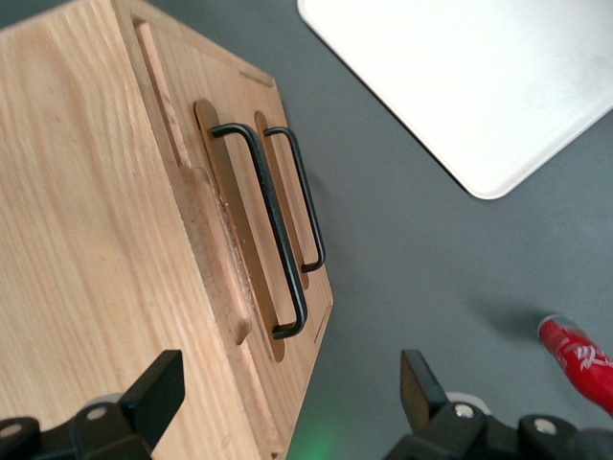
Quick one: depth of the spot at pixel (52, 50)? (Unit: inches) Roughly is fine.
It's about 8 inches away.
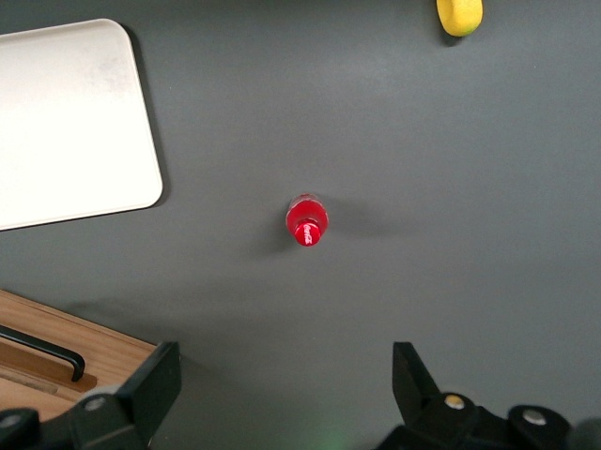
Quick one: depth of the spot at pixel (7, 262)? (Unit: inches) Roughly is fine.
It's about 23 inches away.
